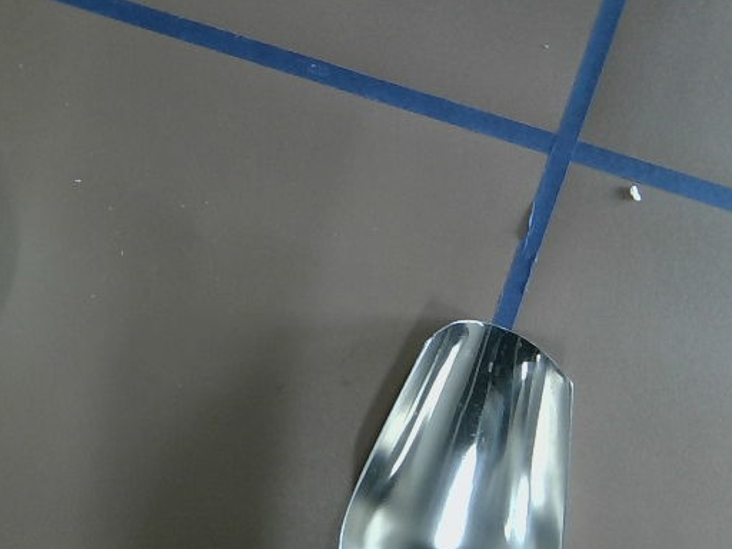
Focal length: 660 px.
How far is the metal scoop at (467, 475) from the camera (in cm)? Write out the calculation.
Real size ≈ 9.3 cm
Endpoints: (364, 469), (565, 482)
Size in the image = √((565 - 364)² + (482 - 469)²) = 201 px
Distance = focal length × real size / size in the image = 660 × 9.3 / 201 = 30.5 cm
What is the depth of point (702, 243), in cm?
31.4
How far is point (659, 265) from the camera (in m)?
0.315
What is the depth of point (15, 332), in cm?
32.6
